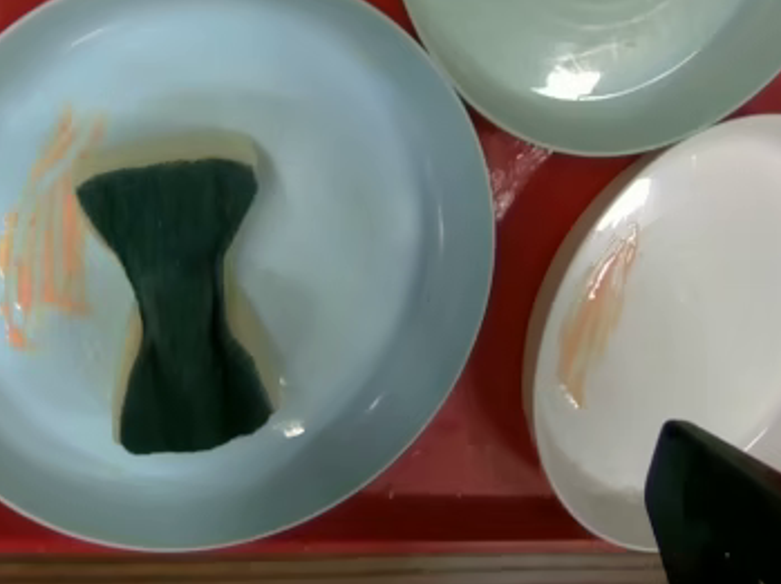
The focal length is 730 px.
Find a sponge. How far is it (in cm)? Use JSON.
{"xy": [164, 193], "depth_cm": 20.3}
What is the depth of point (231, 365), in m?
0.213
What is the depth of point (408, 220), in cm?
25.5
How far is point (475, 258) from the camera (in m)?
0.248
